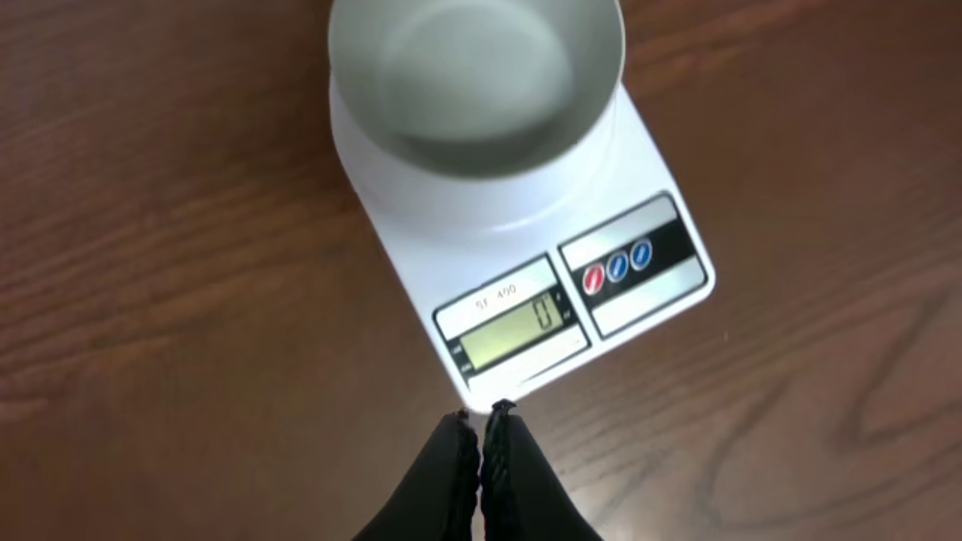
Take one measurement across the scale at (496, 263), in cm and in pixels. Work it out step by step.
Physical size ~ 15.1 cm
Edges: (390, 257), (645, 128)
Size in the image = sqrt((645 - 390)**2 + (257 - 128)**2) = 286 px
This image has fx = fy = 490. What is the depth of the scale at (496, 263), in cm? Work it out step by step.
Depth = focal length * physical size / size in the image = 490 * 15.1 / 286 = 25.9 cm
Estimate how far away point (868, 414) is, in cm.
27.8
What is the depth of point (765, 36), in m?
0.29
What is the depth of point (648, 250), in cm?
25.9
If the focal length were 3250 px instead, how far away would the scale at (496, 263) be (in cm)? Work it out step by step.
Depth = focal length * physical size / size in the image = 3250 * 15.1 / 286 = 171.6 cm
